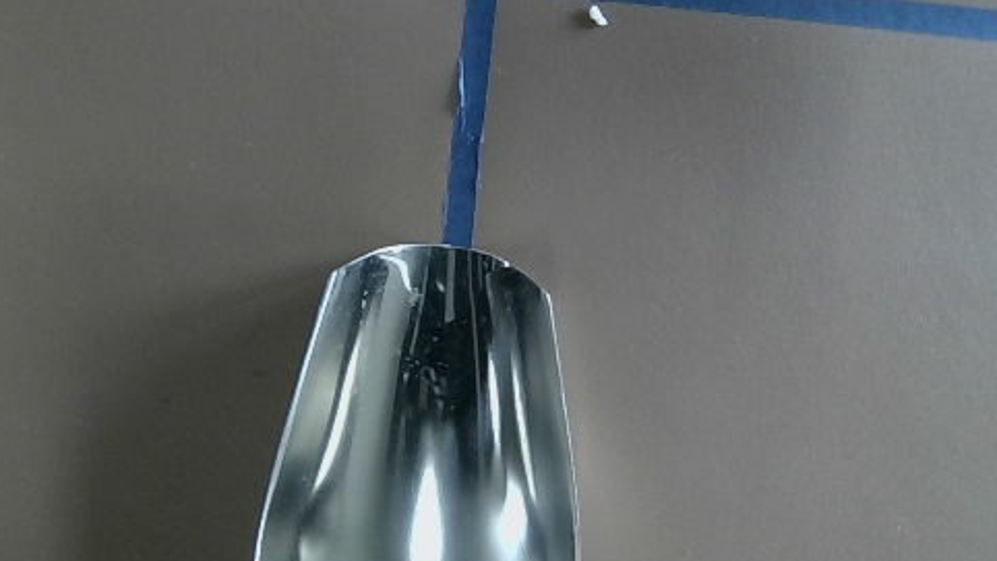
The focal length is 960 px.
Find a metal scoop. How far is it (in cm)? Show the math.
Location: (420, 545)
Opposite edges: (257, 550), (578, 550)
Size in the image = 578 - 257 = 321 px
Actual size: about 9.9 cm
Distance from the camera = focal length * actual size / size in the image = 960 * 9.9 / 321 = 29.6 cm
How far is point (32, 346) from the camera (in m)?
0.323
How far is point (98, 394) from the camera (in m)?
0.324
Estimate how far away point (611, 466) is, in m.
0.330
